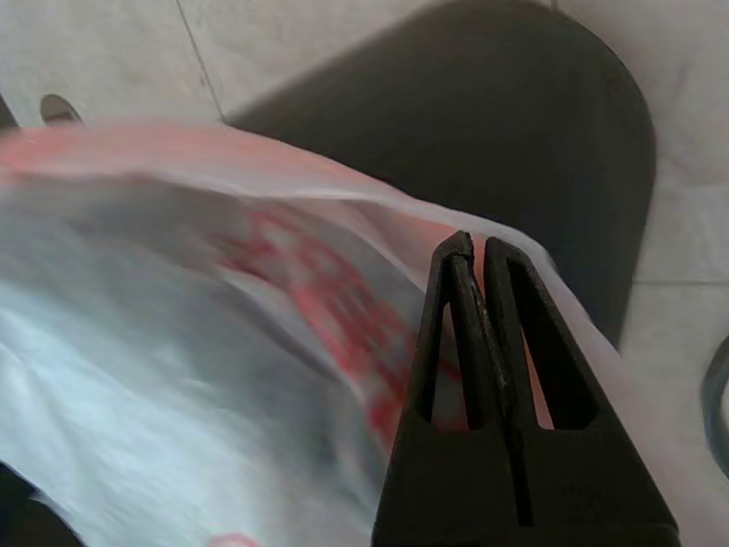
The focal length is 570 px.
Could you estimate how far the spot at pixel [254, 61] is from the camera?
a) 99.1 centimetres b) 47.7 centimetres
b) 47.7 centimetres
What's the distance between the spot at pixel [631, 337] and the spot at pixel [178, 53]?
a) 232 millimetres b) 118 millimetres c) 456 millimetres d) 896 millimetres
c) 456 millimetres
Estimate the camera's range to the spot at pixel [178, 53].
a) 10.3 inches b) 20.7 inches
b) 20.7 inches
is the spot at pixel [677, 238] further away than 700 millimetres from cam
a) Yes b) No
b) No
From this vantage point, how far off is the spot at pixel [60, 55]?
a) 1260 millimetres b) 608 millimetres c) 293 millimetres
b) 608 millimetres
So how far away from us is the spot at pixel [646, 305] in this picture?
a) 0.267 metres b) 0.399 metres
b) 0.399 metres
